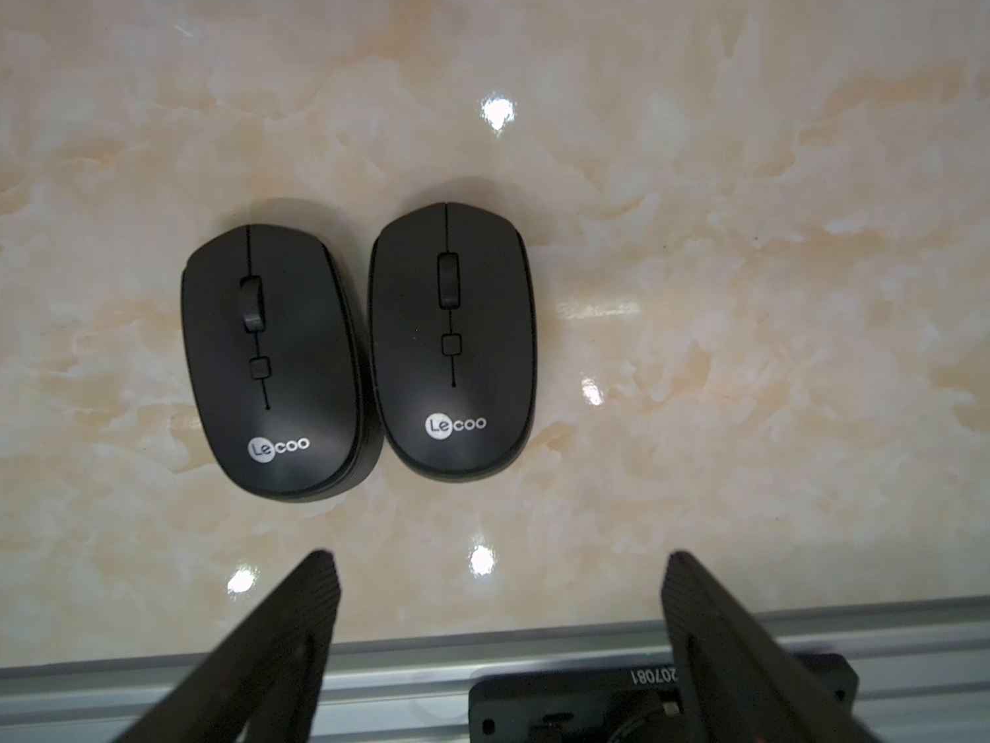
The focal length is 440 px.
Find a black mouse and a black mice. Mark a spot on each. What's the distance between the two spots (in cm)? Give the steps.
Black mouse: pixel (275, 353), depth ≈ 14.4 cm
Black mice: pixel (451, 287), depth ≈ 14.4 cm
Offset across the image ≈ 6.1 cm
Depth offset = 14.4 − 14.4 = 0.0 cm
Distance = √(offset across the image² + depth offset²) = √(6.1² + 0.0²) = 6.1 cm
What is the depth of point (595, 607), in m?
0.214
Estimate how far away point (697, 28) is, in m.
0.149
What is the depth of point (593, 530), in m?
0.202
